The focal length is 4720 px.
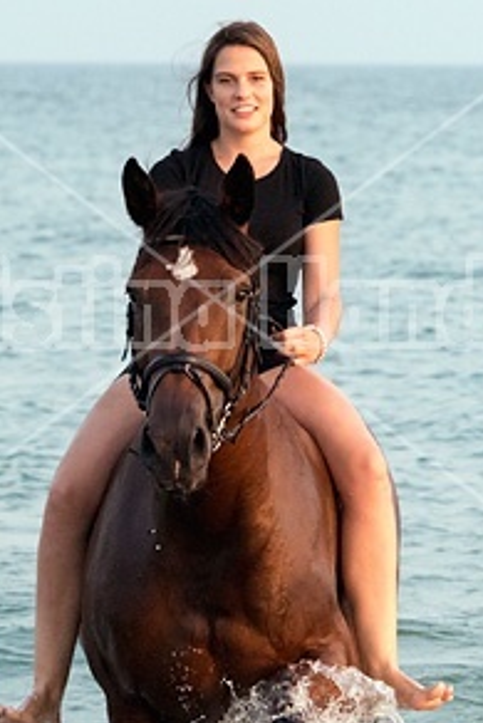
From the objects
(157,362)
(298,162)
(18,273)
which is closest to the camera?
(157,362)

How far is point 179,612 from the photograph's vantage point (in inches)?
578

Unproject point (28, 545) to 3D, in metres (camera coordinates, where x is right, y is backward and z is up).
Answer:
(-1.29, -28.66, -1.12)

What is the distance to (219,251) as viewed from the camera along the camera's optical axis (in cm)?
1372

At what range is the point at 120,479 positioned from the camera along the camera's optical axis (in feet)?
50.5

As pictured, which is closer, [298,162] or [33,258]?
[298,162]

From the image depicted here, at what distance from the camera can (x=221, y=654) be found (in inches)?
585

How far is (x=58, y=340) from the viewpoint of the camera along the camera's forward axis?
53.3 meters

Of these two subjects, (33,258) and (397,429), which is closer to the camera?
(397,429)

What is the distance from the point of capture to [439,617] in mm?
25211

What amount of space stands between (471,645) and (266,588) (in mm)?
9467

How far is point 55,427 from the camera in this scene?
129 feet

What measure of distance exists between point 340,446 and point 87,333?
38927 mm

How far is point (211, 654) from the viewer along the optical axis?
48.7 ft

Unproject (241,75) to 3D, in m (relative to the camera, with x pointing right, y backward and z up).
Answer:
(0.00, -15.64, 0.95)

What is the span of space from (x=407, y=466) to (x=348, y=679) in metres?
19.3

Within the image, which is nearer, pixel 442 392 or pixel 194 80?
pixel 194 80

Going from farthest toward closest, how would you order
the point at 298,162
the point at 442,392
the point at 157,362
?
1. the point at 442,392
2. the point at 298,162
3. the point at 157,362

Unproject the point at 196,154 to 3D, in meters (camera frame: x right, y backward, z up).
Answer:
(-0.15, -15.80, 0.69)

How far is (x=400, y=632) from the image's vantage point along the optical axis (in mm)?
24379

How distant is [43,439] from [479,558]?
9.99 m

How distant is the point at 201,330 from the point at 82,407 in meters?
29.3

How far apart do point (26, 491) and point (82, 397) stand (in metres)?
11.2
